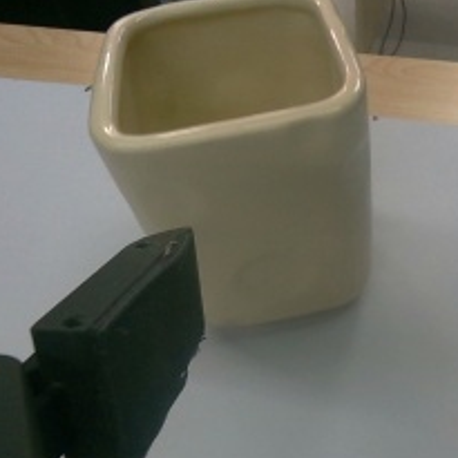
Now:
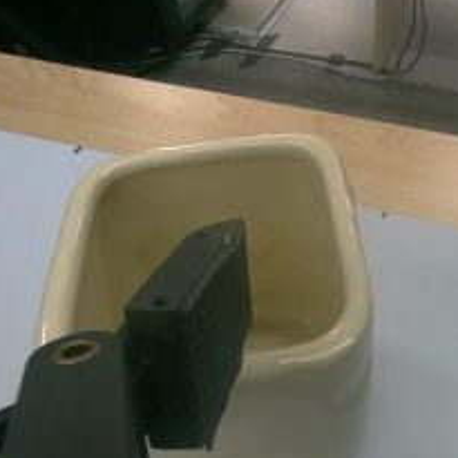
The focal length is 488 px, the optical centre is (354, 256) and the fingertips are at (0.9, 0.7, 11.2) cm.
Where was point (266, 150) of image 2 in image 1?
[272, 0]
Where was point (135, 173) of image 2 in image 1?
[159, 23]
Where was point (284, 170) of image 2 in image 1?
[289, 20]
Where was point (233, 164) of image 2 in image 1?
[244, 16]
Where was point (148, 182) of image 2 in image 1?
[170, 34]
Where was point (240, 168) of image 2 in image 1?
[250, 21]
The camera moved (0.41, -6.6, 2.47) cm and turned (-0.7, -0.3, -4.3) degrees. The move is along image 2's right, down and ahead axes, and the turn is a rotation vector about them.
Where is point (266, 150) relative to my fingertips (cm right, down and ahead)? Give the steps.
Match in image 1: (272, 0)
Lens distortion: small
Without the rotation = (272, 0) rotated by (0.7, 0.3, 4.3) degrees = (294, -13)
Parallax in y = -13 - 150 = -163 px
Pixels from centre = -13 - 256 = -269 px
Depth = (focal length · move down - pixels from centre · move ahead) / parallax = (488 · (-6.6) - (-269) · 2.47) / (-163) = (-3220.8 - (-664.43)) / (-163) = -2556.37 / (-163) = 15.7 cm
Right of the camera = (x - centre x) · depth / focal length = (266 - 354) · 15.7 / 488 = -2.8 cm
Down from the camera = (y - centre y) · depth / focal length = (150 - 256) · 15.7 / 488 = -3.4 cm
Offset = (right, down, depth) - fingertips = (-2.8, -3.4, 15.7) - (0.9, 0.7, 11.2) = (-3.7, -4.1, 4.5) cm
Would closing now pinch that exact spot? no
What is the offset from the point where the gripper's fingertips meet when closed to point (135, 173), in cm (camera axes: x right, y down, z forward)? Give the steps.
Match in image 1: (159, 23)
Lens distortion: small
Without the rotation = (159, 23) rotated by (0.7, 0.3, 4.3) degrees = (179, 2)
Parallax in y = 2 - 173 = -171 px
Pixels from centre = 2 - 256 = -254 px
Depth = (focal length · move down - pixels from centre · move ahead) / parallax = (488 · (-6.6) - (-254) · 2.47) / (-171) = (-3220.8 - (-627.38)) / (-171) = -2593.42 / (-171) = 15.2 cm
Right of the camera = (x - centre x) · depth / focal length = (135 - 354) · 15.2 / 488 = -6.8 cm
Down from the camera = (y - centre y) · depth / focal length = (173 - 256) · 15.2 / 488 = -2.6 cm
Offset = (right, down, depth) - fingertips = (-6.8, -2.6, 15.2) - (0.9, 0.7, 11.2) = (-7.7, -3.3, 4.0) cm
Would closing now pinch that exact spot? no
